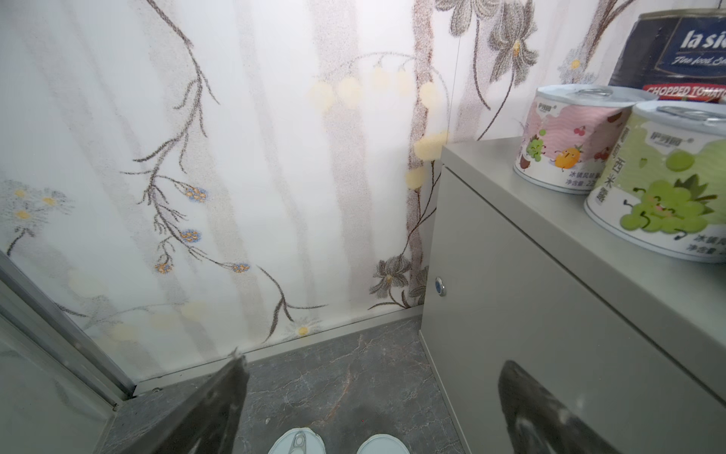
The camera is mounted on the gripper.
### From the wrist camera view, how far is the pink can at 578,115 from the fingertips? Tell me briefly.
The distance separating the pink can at 578,115 from the fingertips is 205 millimeters.

